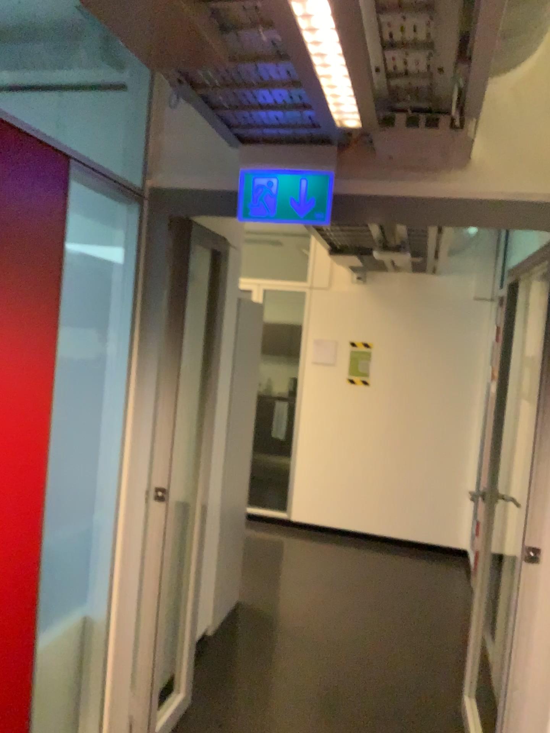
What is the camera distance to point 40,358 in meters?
1.66

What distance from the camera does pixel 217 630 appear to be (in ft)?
11.3

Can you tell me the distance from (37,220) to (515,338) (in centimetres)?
207

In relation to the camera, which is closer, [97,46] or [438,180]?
[438,180]

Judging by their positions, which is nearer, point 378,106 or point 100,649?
point 378,106

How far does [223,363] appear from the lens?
320cm

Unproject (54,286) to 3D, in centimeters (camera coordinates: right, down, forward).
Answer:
(-61, -20, 170)

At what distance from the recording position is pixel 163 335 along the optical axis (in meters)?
2.34

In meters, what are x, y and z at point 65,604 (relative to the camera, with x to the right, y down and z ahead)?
(-0.71, 0.84, 2.10)

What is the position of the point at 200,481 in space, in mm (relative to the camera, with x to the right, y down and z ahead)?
(-322, 538, 2703)

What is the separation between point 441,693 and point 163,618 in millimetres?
1459

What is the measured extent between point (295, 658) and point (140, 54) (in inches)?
116

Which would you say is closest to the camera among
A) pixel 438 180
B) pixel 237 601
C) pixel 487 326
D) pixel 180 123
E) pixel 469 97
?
pixel 469 97

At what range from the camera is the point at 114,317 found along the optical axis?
2.20 meters

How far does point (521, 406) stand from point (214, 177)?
1631mm

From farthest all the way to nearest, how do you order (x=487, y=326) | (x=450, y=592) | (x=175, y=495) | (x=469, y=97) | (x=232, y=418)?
(x=487, y=326), (x=450, y=592), (x=232, y=418), (x=175, y=495), (x=469, y=97)

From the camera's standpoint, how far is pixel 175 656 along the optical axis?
8.69 feet

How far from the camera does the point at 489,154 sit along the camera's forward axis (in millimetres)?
1929

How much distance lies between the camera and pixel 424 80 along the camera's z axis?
1437mm

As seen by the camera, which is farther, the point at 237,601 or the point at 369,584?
the point at 369,584

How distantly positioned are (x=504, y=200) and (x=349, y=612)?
9.31 ft

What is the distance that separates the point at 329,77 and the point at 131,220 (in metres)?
1.10

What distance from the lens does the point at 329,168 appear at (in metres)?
2.00
